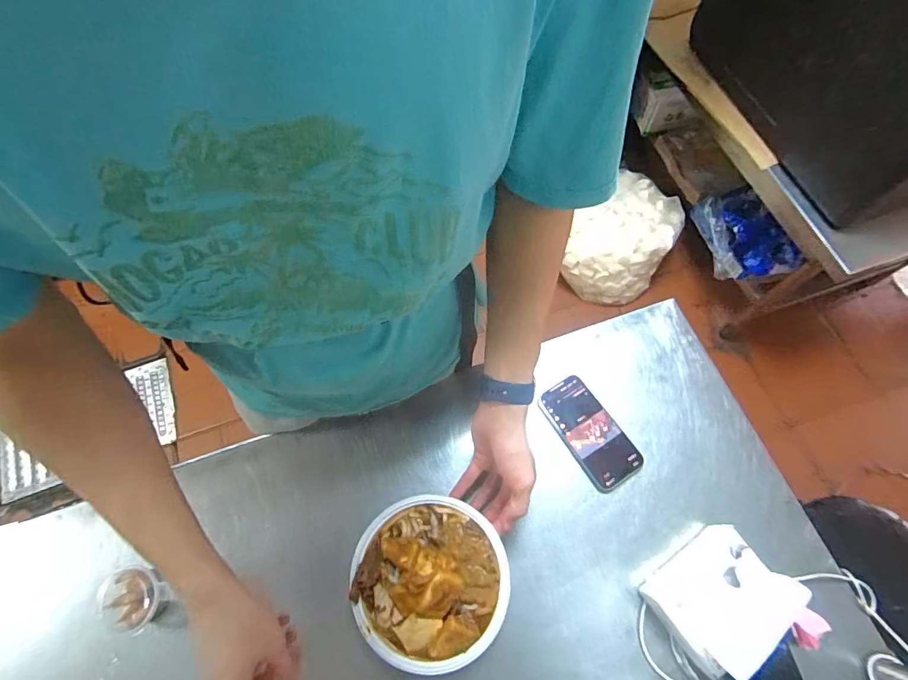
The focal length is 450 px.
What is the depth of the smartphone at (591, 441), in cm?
58.5
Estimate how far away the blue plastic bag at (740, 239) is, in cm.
129.6
